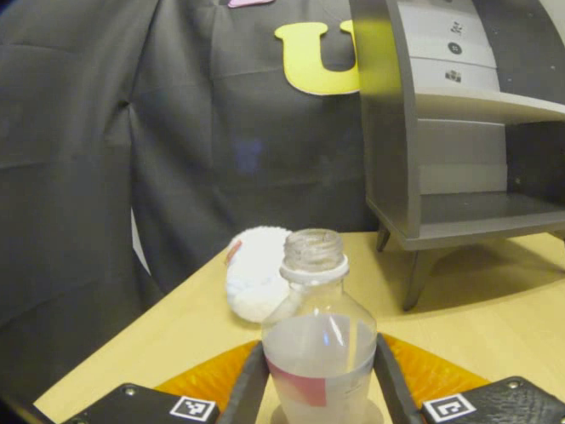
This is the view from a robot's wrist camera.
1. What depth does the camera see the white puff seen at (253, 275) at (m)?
Somewhere near 0.347 metres.
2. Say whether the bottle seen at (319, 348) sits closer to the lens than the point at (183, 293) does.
Yes
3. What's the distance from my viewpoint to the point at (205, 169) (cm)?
It's 75.5 centimetres away.
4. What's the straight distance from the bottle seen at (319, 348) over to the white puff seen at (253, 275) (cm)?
It comes to 24.8 centimetres.
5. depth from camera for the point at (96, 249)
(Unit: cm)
Close to 63.3 centimetres.
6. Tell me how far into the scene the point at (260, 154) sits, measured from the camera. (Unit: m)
The camera is 0.735 metres from the point at (260, 154).
